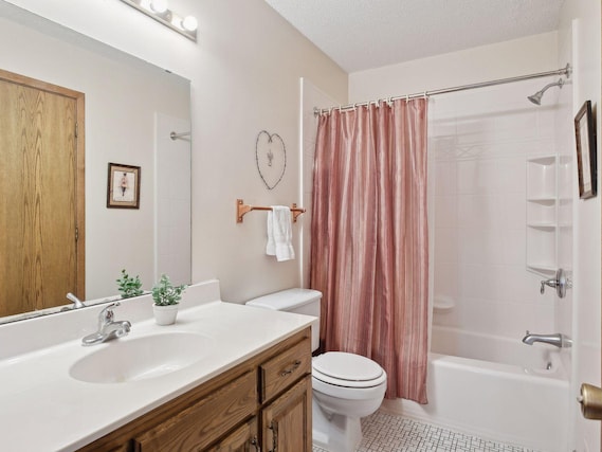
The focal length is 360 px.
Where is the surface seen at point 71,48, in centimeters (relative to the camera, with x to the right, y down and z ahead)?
(-75, -58, 117)

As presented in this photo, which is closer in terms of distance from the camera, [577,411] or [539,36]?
[577,411]

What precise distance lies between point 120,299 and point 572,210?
2050 mm

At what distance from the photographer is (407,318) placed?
2169 millimetres

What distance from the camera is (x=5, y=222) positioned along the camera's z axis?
1.01 metres

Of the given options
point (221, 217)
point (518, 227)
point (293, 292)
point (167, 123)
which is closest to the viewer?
point (167, 123)

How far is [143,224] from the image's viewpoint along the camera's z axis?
1.40 metres

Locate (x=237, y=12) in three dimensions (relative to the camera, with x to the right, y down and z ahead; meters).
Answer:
(-0.33, -1.11, 1.86)

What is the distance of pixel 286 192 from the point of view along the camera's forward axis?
2272 millimetres

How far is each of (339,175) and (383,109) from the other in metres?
0.49

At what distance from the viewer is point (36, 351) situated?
105 cm

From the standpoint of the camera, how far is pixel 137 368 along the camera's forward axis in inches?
45.9

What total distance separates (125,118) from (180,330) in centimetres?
81

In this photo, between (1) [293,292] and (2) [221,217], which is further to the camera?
(1) [293,292]

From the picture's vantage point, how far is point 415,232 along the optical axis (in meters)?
2.16

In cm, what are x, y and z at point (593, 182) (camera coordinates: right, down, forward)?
(103, -15, 129)

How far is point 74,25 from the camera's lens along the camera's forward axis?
118 centimetres

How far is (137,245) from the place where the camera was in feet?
4.53

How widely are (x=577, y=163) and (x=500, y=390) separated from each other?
49.1 inches

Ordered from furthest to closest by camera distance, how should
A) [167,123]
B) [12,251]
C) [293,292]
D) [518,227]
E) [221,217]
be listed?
[518,227] → [293,292] → [221,217] → [167,123] → [12,251]

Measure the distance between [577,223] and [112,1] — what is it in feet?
7.05

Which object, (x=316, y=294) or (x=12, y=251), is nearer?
(x=12, y=251)

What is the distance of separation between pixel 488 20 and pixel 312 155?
1.36 m
